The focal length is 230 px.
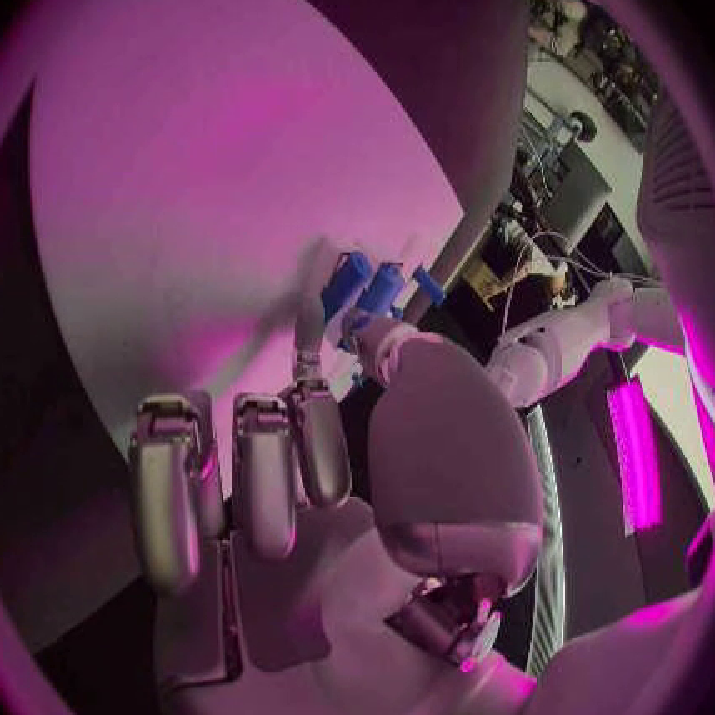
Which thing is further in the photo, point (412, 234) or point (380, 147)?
point (412, 234)

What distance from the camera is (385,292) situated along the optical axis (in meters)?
0.14

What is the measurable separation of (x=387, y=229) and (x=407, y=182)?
0.03 metres

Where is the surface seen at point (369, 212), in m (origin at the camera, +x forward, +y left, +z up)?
(0.124, -0.008, 0.069)

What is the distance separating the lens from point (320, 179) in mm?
83

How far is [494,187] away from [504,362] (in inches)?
10.60

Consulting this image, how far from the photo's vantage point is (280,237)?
8.8 cm

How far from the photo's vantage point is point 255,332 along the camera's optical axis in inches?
4.46

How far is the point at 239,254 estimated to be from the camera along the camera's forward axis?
77 millimetres

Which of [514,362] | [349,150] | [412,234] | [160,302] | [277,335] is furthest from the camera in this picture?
[514,362]

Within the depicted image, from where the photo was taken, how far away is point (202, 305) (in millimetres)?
75

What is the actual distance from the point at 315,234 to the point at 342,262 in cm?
1.8

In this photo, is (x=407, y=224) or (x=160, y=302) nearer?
(x=160, y=302)

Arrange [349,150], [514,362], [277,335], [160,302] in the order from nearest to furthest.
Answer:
[160,302] < [349,150] < [277,335] < [514,362]

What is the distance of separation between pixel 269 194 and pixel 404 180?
0.10 meters

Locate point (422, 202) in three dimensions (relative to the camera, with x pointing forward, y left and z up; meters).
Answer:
(0.166, -0.054, 0.103)

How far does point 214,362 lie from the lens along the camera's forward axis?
0.10 meters

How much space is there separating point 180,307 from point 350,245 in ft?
0.32

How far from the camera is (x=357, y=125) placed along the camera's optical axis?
0.253ft

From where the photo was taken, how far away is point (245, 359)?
0.12 metres

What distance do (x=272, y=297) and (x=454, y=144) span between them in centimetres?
16.9

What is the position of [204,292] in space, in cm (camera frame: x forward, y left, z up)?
(7.3, 5.9, 2.1)

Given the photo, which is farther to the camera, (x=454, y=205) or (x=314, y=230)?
(x=454, y=205)
